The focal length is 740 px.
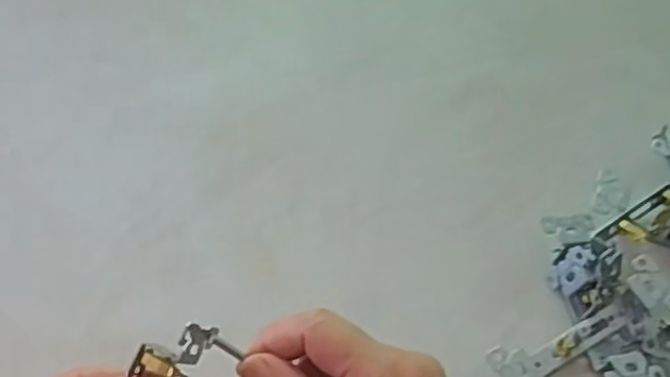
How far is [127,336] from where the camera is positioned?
41.7 cm

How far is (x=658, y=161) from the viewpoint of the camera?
467 millimetres

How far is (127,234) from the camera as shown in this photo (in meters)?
0.451

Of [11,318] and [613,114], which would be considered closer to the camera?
[11,318]

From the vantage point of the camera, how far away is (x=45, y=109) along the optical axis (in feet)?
1.628

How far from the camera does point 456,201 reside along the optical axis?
0.468 metres

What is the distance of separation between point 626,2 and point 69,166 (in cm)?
41.7

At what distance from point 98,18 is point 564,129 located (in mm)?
341

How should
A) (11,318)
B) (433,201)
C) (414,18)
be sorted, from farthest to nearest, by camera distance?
(414,18) > (433,201) > (11,318)

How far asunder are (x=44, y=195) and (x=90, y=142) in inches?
1.82

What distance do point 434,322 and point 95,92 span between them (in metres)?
0.274

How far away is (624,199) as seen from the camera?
1.457 ft

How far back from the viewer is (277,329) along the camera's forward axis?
342 millimetres

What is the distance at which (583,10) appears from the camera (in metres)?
0.557

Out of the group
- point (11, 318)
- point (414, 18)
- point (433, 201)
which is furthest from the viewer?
point (414, 18)

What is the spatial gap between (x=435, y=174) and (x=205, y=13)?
21.2 centimetres

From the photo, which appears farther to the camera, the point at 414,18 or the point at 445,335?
the point at 414,18

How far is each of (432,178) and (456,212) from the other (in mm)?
29

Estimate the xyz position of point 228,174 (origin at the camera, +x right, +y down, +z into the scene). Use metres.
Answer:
(-0.068, -0.009, 0.473)

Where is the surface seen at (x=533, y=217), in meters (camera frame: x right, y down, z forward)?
(0.120, 0.017, 0.452)

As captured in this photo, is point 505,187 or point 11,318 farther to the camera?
point 505,187

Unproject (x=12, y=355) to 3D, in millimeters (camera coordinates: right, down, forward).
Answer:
(-176, 91, 406)

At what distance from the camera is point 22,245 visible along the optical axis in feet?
1.451
